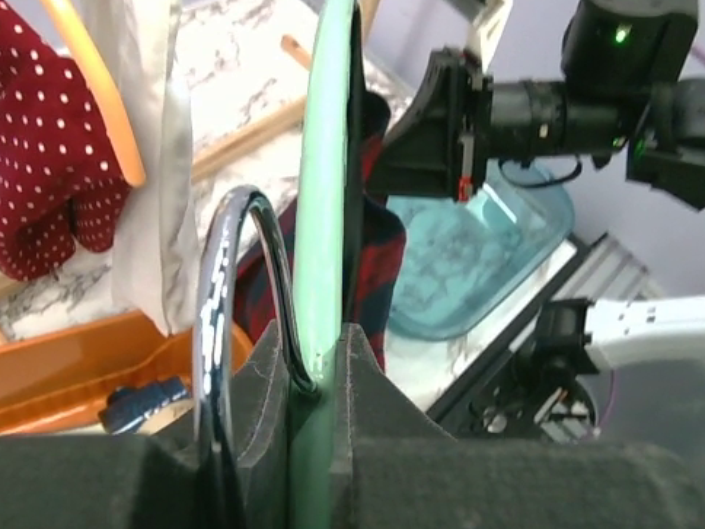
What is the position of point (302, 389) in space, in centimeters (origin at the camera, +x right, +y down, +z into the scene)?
(-0.9, 2.1, 9.8)

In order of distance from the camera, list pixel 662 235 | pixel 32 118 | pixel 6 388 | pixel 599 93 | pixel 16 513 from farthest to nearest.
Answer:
pixel 662 235, pixel 6 388, pixel 599 93, pixel 32 118, pixel 16 513

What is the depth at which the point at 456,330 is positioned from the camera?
0.665 meters

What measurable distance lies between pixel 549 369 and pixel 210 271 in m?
0.622

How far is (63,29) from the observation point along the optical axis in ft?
0.793

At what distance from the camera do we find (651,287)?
88.3 cm

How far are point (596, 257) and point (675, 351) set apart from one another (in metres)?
0.334

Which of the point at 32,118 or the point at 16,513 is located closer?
the point at 16,513

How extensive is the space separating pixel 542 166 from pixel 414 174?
48.1 cm

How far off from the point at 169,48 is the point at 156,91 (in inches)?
0.94

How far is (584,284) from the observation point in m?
0.852

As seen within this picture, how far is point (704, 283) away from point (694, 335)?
0.349 metres

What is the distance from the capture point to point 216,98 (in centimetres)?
85.2

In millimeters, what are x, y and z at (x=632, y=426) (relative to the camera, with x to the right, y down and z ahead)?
(371, 214, 753)

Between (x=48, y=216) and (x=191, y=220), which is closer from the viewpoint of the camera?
(x=48, y=216)

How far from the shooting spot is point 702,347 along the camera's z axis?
552 millimetres

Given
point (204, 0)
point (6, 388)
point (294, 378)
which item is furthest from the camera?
point (204, 0)

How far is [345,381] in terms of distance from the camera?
10.1 centimetres

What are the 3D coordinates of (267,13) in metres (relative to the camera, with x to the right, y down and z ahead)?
(-0.147, -0.432, 0.977)

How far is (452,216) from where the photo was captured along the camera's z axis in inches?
33.65

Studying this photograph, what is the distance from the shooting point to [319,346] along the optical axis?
0.121m

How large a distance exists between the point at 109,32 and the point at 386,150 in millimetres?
198
